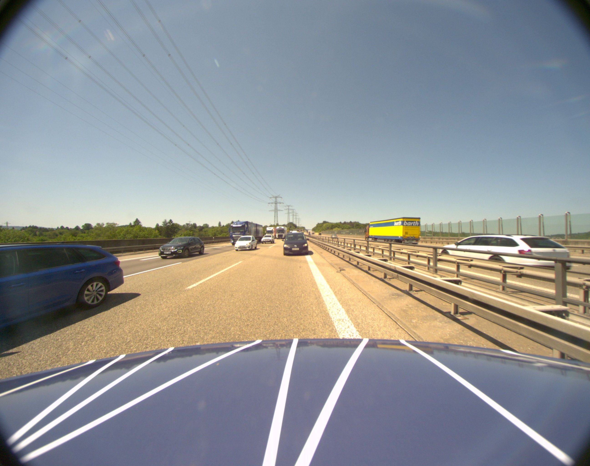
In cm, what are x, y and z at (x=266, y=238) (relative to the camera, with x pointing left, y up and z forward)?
(488, -59, 3456)

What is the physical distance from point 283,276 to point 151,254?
17670 millimetres

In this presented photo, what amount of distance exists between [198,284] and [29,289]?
392 cm

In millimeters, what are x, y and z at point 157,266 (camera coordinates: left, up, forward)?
(7859, -1764, 11718)

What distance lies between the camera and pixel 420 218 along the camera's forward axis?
1069 inches

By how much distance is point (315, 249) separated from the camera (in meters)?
18.6

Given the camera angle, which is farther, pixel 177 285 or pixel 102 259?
pixel 177 285

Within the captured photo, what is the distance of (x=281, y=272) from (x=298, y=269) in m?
0.82

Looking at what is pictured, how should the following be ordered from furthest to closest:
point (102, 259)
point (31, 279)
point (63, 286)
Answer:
point (102, 259)
point (63, 286)
point (31, 279)

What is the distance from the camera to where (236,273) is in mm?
8862

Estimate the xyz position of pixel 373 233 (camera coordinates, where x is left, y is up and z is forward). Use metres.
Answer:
(-15.45, 0.35, 41.17)

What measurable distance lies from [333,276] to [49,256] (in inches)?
286

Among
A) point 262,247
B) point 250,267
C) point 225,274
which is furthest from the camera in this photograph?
point 262,247

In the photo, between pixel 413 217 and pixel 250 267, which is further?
pixel 413 217

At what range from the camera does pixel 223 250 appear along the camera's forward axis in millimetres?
21885

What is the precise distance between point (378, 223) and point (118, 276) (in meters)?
39.2

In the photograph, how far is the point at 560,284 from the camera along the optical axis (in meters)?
3.95

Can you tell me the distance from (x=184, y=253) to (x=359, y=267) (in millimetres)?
12508

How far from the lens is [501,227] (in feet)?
79.4

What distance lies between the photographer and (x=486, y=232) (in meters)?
26.2

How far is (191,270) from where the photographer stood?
1035cm

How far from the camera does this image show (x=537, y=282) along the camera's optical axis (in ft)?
13.7

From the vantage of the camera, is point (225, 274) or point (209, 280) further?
point (225, 274)
